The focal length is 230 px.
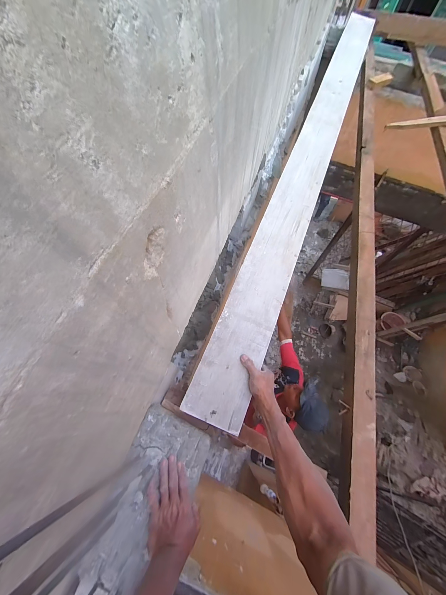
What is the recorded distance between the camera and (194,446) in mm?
528

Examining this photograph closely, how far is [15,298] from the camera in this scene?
0.142 metres

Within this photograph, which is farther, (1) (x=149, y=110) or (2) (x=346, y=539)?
(2) (x=346, y=539)

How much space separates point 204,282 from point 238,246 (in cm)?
45.2

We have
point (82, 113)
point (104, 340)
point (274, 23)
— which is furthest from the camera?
point (274, 23)

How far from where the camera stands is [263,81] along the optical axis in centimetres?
48.0

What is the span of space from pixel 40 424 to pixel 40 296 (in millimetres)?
117

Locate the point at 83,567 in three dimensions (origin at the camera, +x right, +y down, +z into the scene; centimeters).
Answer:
(-26.5, 51.5, 43.8)

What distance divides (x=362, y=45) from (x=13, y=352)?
6.651 ft

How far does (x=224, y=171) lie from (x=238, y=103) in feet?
0.333

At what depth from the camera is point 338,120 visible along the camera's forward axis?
3.281 feet

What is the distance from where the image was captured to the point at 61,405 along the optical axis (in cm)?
21.1

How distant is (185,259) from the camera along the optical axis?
39.7 cm

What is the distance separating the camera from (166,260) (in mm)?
325

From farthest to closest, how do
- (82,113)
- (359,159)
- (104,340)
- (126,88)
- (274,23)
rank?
(359,159) → (274,23) → (104,340) → (126,88) → (82,113)

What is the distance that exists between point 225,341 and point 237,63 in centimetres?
52.2

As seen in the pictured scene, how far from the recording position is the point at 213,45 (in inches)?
10.29

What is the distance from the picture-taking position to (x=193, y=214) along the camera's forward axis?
361 millimetres

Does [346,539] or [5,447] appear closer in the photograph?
[5,447]

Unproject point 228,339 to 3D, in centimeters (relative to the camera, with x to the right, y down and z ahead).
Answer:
(1.3, 10.9, 60.0)

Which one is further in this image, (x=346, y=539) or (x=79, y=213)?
(x=346, y=539)

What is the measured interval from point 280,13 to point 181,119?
42.1 centimetres

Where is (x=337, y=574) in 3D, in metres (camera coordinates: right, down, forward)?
(0.130, 0.314, 0.260)
